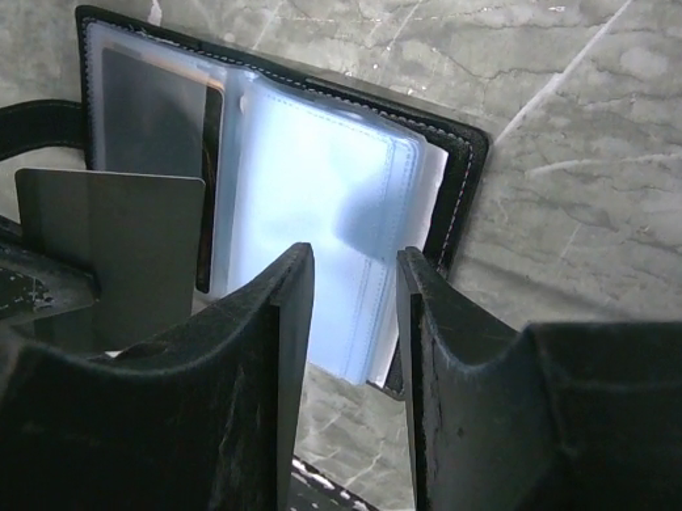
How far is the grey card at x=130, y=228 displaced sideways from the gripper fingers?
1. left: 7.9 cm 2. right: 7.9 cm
1. left: 7.9 cm
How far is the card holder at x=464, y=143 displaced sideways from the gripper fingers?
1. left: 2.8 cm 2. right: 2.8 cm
2. right: 2.8 cm
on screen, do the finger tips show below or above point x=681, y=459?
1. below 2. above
2. above
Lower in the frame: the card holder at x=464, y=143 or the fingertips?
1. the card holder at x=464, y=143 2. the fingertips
2. the fingertips
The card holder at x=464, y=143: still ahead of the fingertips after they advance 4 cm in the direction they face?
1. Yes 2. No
2. No
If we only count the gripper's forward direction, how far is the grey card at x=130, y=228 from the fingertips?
1.8 cm.
